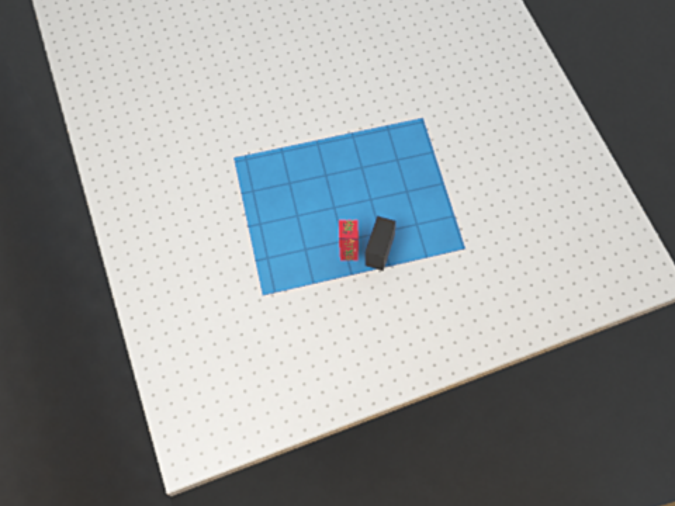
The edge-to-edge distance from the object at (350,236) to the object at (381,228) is 12 mm.
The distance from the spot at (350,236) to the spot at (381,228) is 61 mm.
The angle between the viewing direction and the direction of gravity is 23°.
